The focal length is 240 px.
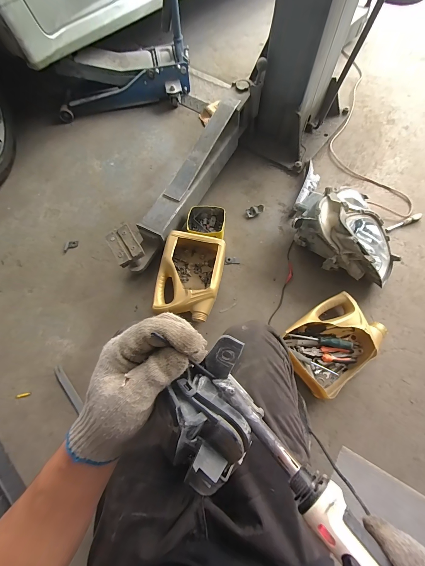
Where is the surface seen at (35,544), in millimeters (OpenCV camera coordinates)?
(-162, 241, 225)

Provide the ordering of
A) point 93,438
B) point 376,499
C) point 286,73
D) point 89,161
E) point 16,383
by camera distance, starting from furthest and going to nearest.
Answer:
point 89,161 → point 286,73 → point 16,383 → point 376,499 → point 93,438

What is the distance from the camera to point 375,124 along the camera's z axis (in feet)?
3.911

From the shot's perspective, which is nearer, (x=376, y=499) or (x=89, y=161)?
(x=376, y=499)

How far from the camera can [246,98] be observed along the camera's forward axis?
0.984 metres

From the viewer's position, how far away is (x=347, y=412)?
2.327 feet

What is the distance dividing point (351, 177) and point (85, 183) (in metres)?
1.145

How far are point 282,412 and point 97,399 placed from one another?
0.953 feet

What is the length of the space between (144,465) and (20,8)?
55.27 inches

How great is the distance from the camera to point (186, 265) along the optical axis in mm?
902

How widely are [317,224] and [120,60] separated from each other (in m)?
1.267

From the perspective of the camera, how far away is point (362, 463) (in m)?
0.656

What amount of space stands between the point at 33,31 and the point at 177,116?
0.595m

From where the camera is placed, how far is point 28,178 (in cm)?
106.1

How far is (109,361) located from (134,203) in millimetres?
905

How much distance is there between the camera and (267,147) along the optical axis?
1089 mm

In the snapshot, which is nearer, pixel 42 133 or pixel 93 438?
pixel 93 438

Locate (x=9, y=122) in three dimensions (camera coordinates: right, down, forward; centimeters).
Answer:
(-89.7, -70.8, 108.4)

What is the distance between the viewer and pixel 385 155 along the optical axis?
1108mm

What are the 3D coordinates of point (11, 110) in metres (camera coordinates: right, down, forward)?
(-0.891, -0.764, 1.085)

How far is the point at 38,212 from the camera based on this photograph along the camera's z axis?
101.4 cm

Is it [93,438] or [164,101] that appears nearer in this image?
[93,438]

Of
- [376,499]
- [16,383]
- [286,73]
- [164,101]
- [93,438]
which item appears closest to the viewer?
[93,438]
